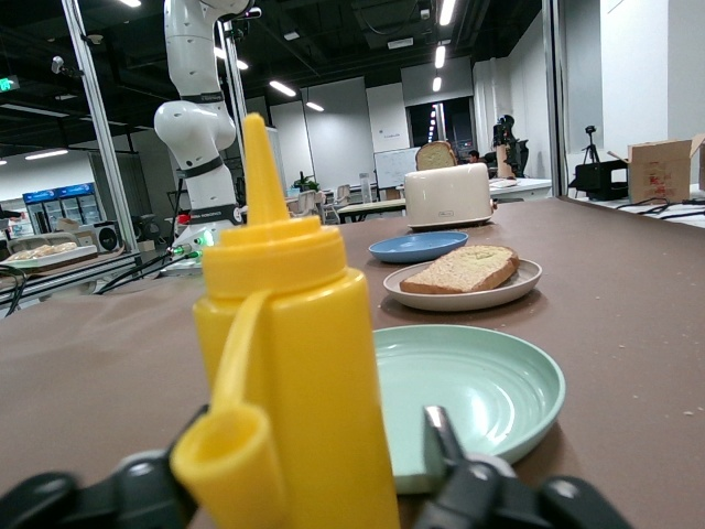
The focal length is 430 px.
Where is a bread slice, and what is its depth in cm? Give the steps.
Location: (474, 269)
Edge pixels: (412, 275), (518, 263)
Size in pixels = sqrt((518 - 412)^2 + (275 - 263)^2) = 107 px
Real size ≈ 14.0 cm
Depth = focal length * real size / size in pixels = 430 * 14.0 / 107 = 56.3 cm
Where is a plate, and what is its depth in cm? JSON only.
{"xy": [498, 386], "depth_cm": 30.0}
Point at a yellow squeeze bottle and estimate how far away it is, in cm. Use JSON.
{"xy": [288, 452], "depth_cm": 10.2}
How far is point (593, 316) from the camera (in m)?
0.417
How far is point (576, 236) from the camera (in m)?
0.823
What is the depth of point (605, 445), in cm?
23.3
